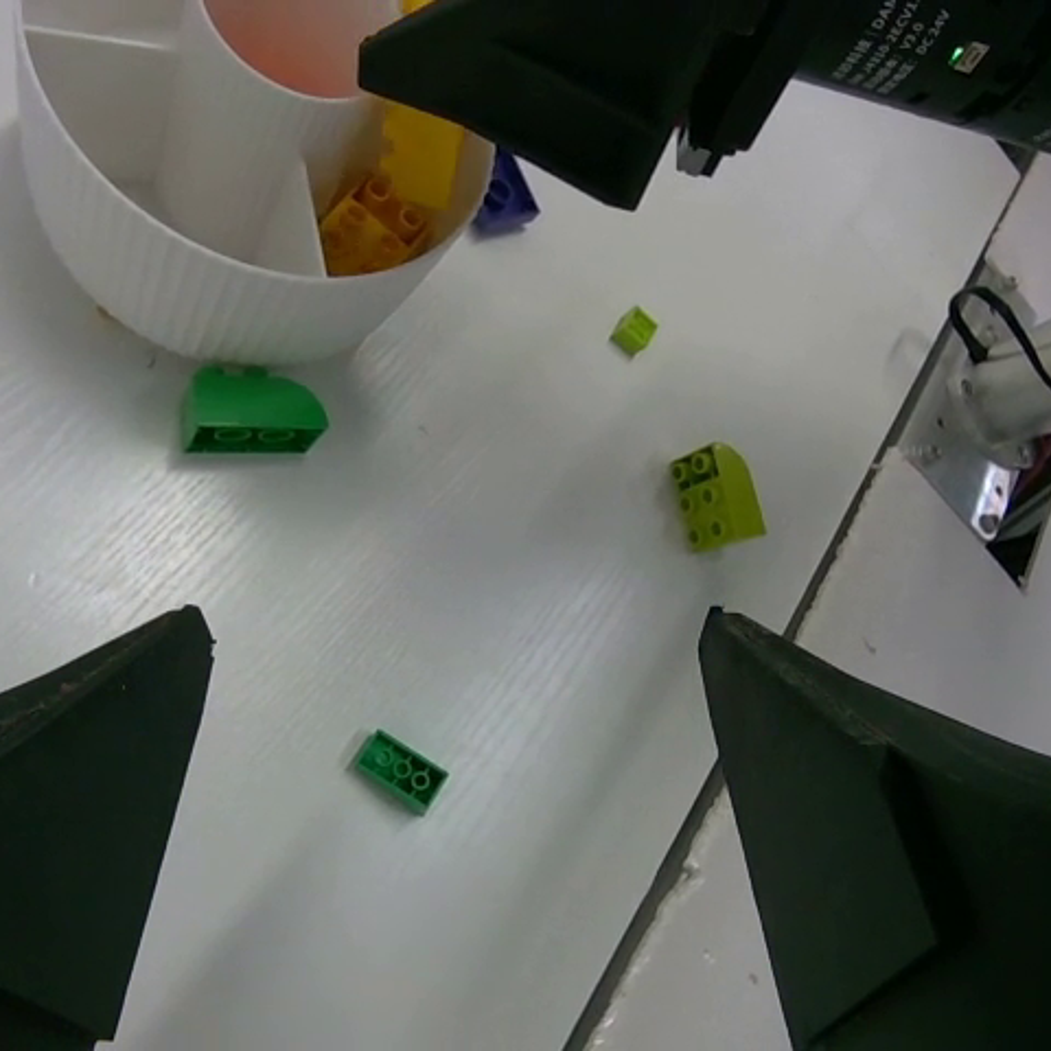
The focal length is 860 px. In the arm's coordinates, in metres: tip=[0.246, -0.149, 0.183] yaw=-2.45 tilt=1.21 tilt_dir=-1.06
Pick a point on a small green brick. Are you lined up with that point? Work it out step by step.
Small green brick: at (401, 769)
Spot straight below the gripper: (260, 717)
Error right in the image ~ 0.052 m
Error up in the image ~ -0.019 m
Image right, in the arm's axes = (cos(yaw), sin(yaw)) = (cos(-2.45), sin(-2.45)) = (-0.770, -0.638)
Image up, in the arm's axes = (-sin(yaw), cos(yaw)) = (0.638, -0.770)
Move = error right * image right + error up * image up = 0.052 * (-0.770, -0.638) + (-0.019) * (0.638, -0.770) = (-0.052, -0.019) m
Goal = tip + move = (0.246, -0.149) + (-0.052, -0.019) = (0.194, -0.168) m
Length of the move = sqrt((-0.052)**2 + (-0.019)**2) = 0.055 m
Lined up (within 0.02 m)? 0.055 >= 0.02, so no
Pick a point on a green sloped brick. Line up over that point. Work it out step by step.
Green sloped brick: at (252, 410)
Spot straight below the gripper: (260, 717)
Error right in the image ~ -0.015 m
Error up in the image ~ 0.104 m
Image right, in the arm's axes = (cos(yaw), sin(yaw)) = (cos(-2.45), sin(-2.45)) = (-0.770, -0.638)
Image up, in the arm's axes = (-sin(yaw), cos(yaw)) = (0.638, -0.770)
Move = error right * image right + error up * image up = -0.015 * (-0.770, -0.638) + 0.104 * (0.638, -0.770) = (0.078, -0.071) m
Goal = tip + move = (0.246, -0.149) + (0.078, -0.071) = (0.324, -0.220) m
Length of the move = sqrt(0.078**2 + (-0.071)**2) = 0.105 m
Lined up before moving (within 0.02 m)? 0.105 >= 0.02, so no
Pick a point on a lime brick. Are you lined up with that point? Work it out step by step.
Lime brick: at (717, 493)
Spot straight below the gripper: (260, 717)
Error right in the image ~ 0.198 m
Error up in the image ~ 0.104 m
Image right, in the arm's axes = (cos(yaw), sin(yaw)) = (cos(-2.45), sin(-2.45)) = (-0.770, -0.638)
Image up, in the arm's axes = (-sin(yaw), cos(yaw)) = (0.638, -0.770)
Move = error right * image right + error up * image up = 0.198 * (-0.770, -0.638) + 0.104 * (0.638, -0.770) = (-0.086, -0.206) m
Goal = tip + move = (0.246, -0.149) + (-0.086, -0.206) = (0.160, -0.355) m
Length of the move = sqrt((-0.086)**2 + (-0.206)**2) = 0.223 m
Lined up (within 0.02 m)? 0.223 >= 0.02, so no
